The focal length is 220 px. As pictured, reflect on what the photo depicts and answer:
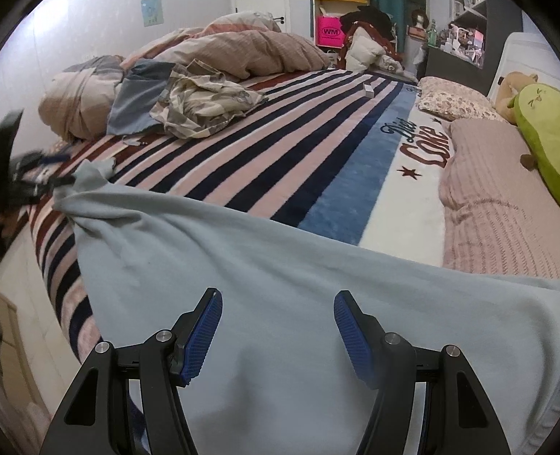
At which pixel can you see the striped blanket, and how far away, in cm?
[299, 134], 40.1 cm

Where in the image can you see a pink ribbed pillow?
(498, 196)

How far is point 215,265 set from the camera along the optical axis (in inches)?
8.04

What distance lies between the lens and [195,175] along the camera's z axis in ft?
1.04

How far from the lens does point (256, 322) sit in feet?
0.55

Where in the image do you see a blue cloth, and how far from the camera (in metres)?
[136,94], 0.425 metres

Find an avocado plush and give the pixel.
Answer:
[545,134]

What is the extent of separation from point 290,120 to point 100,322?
0.49 m

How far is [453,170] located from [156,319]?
0.45 meters

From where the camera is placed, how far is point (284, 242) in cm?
21.0

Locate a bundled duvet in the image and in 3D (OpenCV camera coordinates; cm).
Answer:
[241, 51], at (-13.7, -65.2, 62.4)

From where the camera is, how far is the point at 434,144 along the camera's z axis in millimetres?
378

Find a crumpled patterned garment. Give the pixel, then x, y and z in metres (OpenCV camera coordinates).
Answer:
(201,98), at (-0.167, -0.280, 0.402)

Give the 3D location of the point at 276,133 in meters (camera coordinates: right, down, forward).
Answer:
(-0.007, -0.183, 0.407)

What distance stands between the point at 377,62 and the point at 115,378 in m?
2.04

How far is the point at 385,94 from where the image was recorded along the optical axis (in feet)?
2.11

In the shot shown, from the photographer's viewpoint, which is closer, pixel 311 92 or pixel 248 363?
pixel 248 363

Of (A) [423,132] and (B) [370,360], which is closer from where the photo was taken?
(B) [370,360]

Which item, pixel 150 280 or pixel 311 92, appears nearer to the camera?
pixel 150 280

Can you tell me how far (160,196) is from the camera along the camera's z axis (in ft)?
0.85

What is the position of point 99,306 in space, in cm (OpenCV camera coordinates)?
(-19.5, 8.4, 17.1)

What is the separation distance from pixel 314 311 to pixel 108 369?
5.93 inches

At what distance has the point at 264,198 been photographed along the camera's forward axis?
0.911ft
